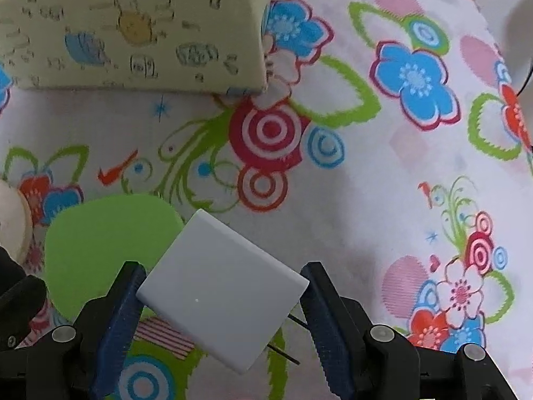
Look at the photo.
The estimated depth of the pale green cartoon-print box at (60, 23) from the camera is 15.4 centimeters.
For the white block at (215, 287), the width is 4.3 centimeters.
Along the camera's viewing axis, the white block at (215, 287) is 10.0 centimeters out.
